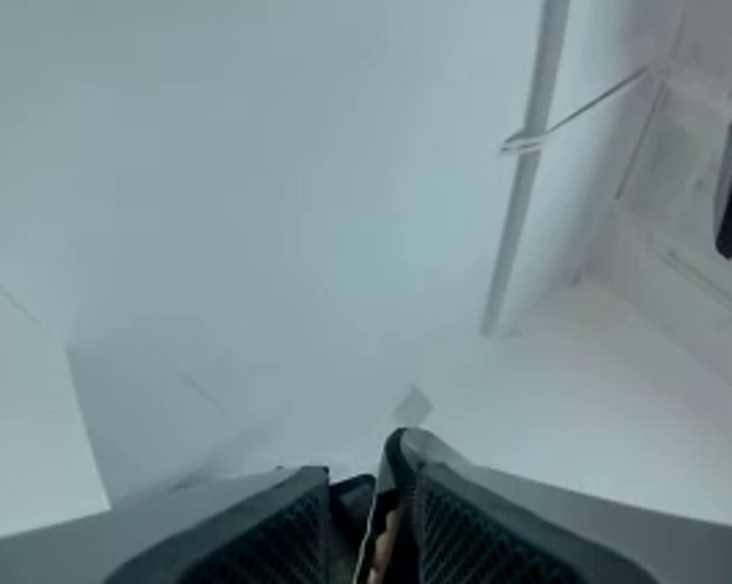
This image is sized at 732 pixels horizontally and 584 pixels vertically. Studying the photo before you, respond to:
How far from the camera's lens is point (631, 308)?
2258mm

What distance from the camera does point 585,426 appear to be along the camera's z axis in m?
2.183

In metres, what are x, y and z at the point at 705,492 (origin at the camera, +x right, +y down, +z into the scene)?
(1.868, 1.159, 1.804)

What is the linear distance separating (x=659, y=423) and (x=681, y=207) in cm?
122.3

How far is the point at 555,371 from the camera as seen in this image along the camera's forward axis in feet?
7.619

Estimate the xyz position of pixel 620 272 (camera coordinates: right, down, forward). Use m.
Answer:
(1.459, -0.091, 2.136)

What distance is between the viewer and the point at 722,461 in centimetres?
181.0

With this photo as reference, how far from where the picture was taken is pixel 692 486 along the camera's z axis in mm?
1850

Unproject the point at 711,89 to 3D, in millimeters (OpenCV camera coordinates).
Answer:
(1550, -884, 1383)

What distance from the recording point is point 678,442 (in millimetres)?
1951

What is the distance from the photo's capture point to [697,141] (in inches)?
61.11

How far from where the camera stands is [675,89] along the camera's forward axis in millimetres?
1461

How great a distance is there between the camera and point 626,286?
2.156m
